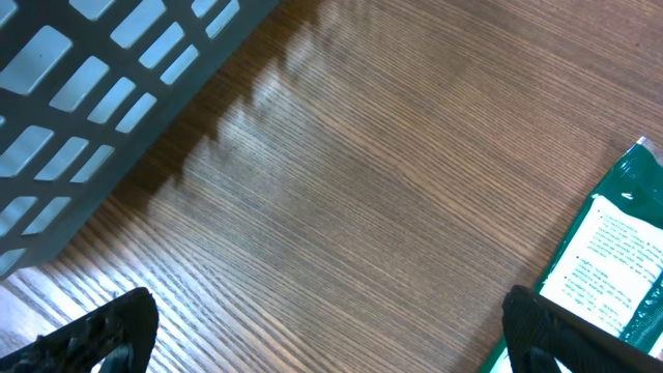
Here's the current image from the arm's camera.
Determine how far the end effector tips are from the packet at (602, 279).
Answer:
roughly 19.7cm
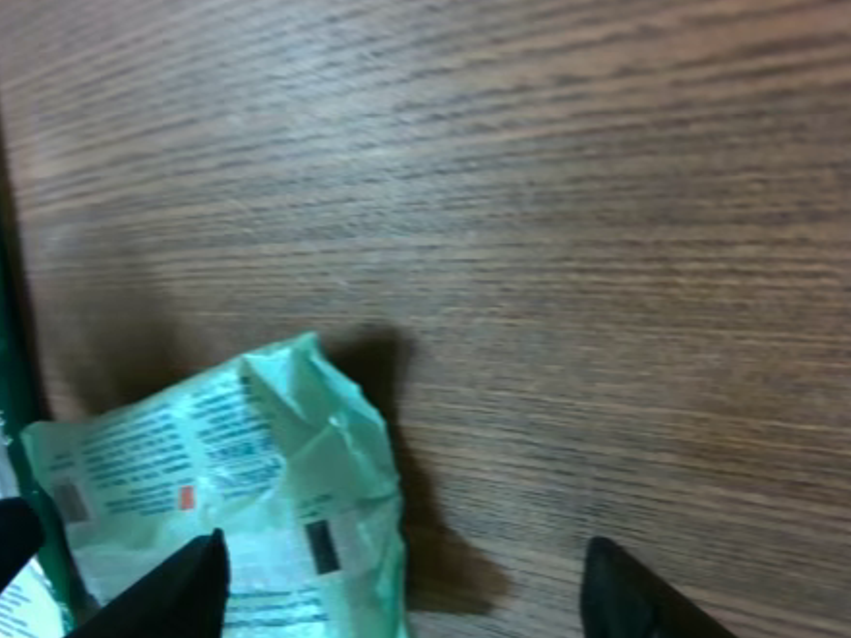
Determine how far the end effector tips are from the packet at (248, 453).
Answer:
roughly 5.1cm
